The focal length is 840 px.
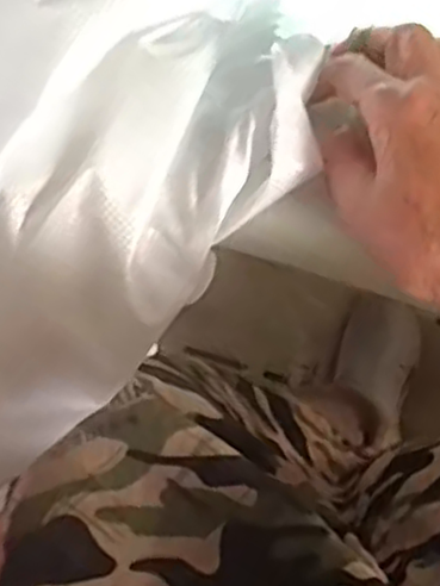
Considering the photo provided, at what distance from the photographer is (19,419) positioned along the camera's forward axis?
46.0cm

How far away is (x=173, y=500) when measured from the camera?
51.8cm

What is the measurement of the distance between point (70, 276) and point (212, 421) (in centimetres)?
21.8

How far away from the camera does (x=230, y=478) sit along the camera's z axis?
1.688ft

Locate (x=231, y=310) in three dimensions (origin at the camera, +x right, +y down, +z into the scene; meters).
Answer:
(0.014, 0.020, 0.995)

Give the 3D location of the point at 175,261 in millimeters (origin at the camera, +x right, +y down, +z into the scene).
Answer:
(-19, -14, 373)

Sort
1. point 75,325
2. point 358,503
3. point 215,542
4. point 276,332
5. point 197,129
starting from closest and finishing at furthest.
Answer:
1. point 197,129
2. point 75,325
3. point 215,542
4. point 358,503
5. point 276,332

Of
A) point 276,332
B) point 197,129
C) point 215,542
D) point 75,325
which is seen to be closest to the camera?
point 197,129

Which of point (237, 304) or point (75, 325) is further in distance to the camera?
point (237, 304)

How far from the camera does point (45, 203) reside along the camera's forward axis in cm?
36.0

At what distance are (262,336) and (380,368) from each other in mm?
157

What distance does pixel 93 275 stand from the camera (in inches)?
14.86

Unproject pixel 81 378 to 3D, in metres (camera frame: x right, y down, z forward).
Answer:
(-0.069, 0.042, 0.433)

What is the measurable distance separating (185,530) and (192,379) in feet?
0.447

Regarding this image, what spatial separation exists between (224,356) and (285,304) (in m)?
0.096

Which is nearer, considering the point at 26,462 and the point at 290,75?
the point at 290,75

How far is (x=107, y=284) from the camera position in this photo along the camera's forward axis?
37.9cm

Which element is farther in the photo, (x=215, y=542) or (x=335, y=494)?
(x=335, y=494)

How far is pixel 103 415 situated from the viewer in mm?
549

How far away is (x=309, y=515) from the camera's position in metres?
0.487

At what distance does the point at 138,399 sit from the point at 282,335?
0.444m

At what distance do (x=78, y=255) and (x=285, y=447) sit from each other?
0.362m

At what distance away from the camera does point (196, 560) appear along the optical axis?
504mm
